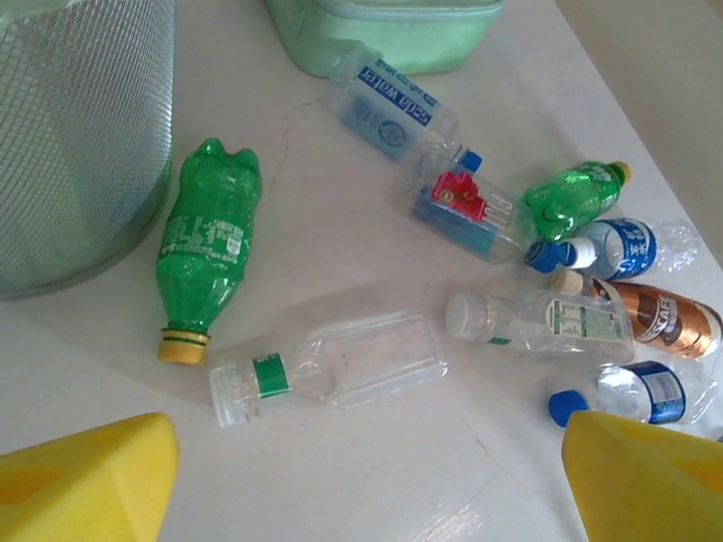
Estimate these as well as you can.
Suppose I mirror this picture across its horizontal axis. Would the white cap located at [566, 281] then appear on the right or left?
Right.
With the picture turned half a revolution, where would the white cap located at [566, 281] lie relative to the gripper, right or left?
Left.
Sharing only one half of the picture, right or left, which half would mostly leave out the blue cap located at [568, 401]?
Left.
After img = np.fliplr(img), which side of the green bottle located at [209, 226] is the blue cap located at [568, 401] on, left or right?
Left.
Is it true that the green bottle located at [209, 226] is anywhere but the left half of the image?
No.
